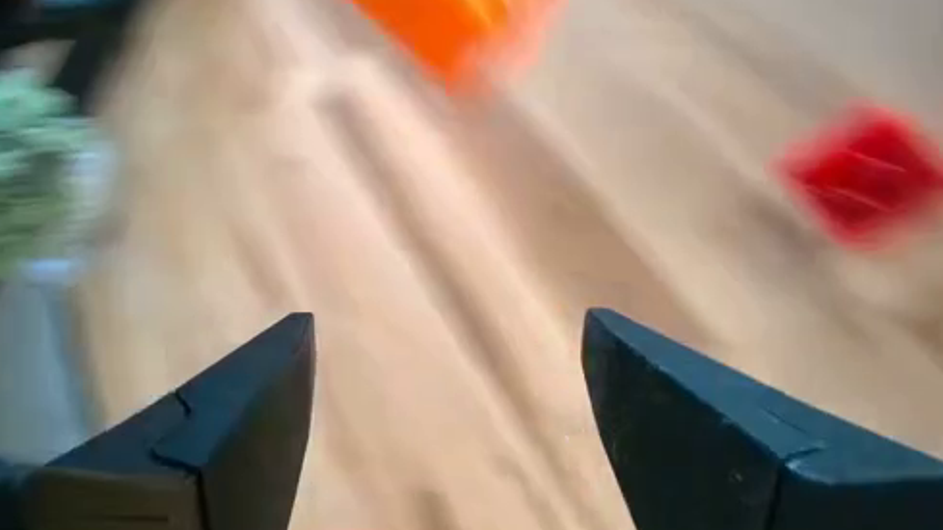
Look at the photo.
The distance between the lens and the red block at pixel (870, 176) is 0.18 m.
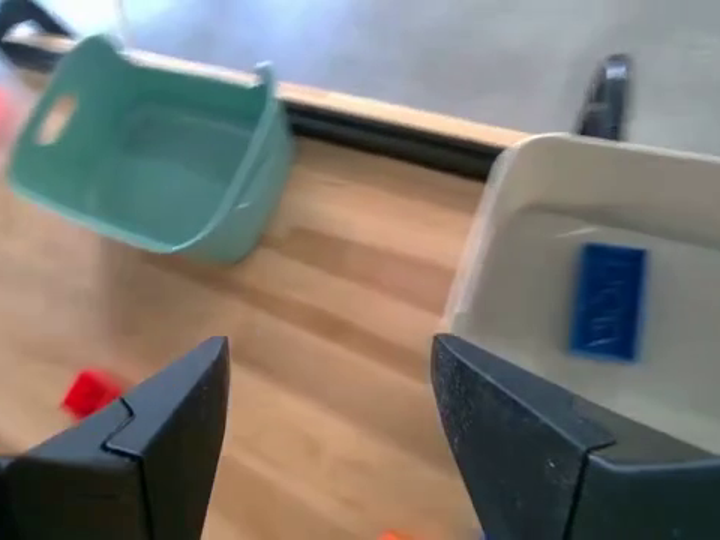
The distance between the lens and the red cube at pixel (95, 390) is 0.36 m.
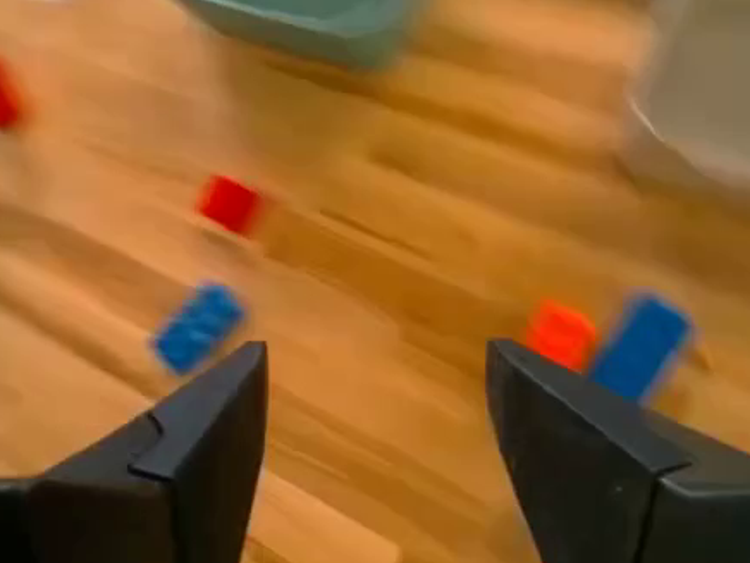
The distance between the lens and the orange block at pixel (563, 331) is 0.33 m.
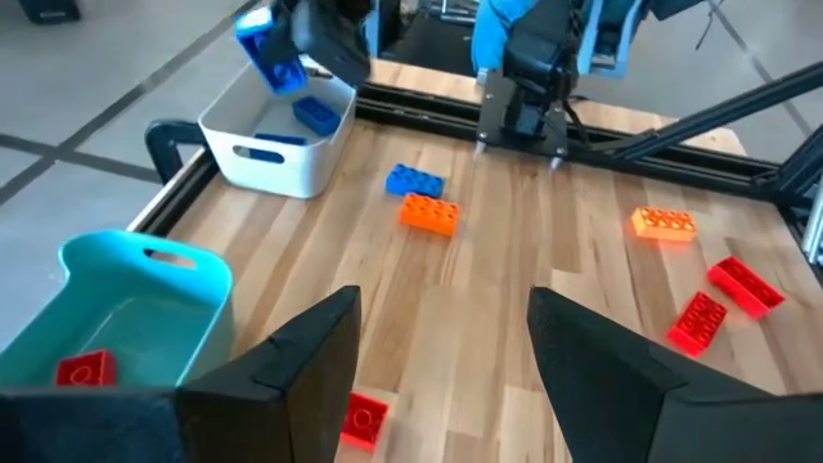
The distance between the lens and the long orange plastic brick at pixel (430, 214) is 0.46 m.
